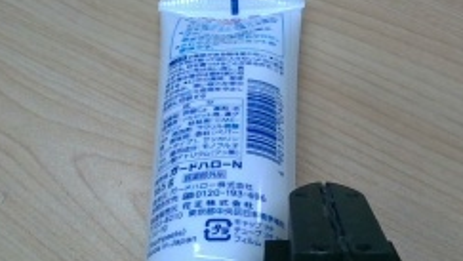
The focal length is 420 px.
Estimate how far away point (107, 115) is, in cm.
15.9
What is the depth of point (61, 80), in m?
0.166
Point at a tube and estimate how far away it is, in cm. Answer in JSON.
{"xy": [223, 166], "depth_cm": 11.6}
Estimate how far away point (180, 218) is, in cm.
11.5
